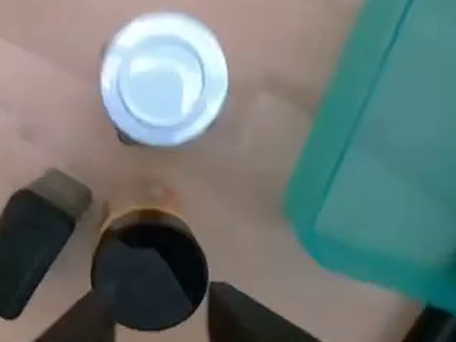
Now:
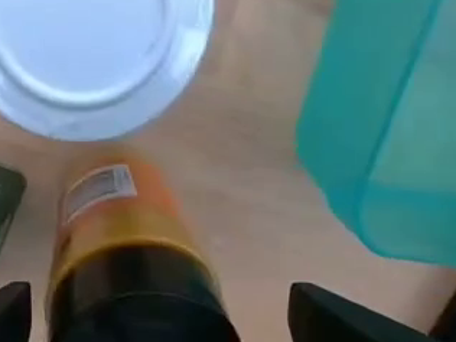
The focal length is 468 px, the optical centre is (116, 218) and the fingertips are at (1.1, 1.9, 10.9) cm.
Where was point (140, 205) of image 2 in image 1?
[163, 201]
